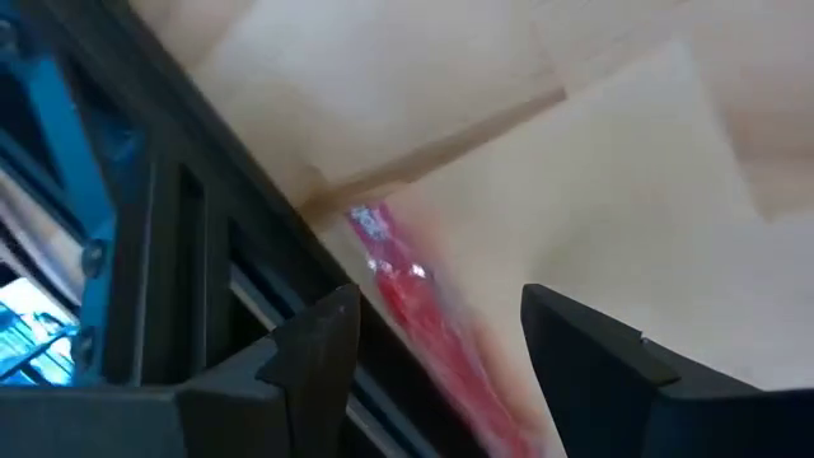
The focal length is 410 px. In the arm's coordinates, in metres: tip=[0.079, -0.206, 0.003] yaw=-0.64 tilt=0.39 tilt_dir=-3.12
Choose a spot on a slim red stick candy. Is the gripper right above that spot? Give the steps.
Slim red stick candy: at (426, 312)
Where the gripper would land: (463, 262)
Offset right in the picture ≈ -0.011 m
Offset up in the picture ≈ -0.025 m
Picture right, in the arm's axes = (cos(yaw), sin(yaw)) = (cos(-0.64), sin(-0.64)) = (0.802, -0.597)
Picture up, in the arm's axes = (-sin(yaw), cos(yaw)) = (0.597, 0.802)
Move = offset right × picture right + offset up × picture up = -0.011 × (0.802, -0.597) + (-0.025) × (0.597, 0.802) = (-0.024, -0.013) m
Goal = tip + move = (0.079, -0.206) + (-0.024, -0.013) = (0.055, -0.219) m
Distance to move = √((-0.024)² + (-0.013)²) = 0.027 m
Lined up (within 0.02 m)? 0.027 ≥ 0.02, so no
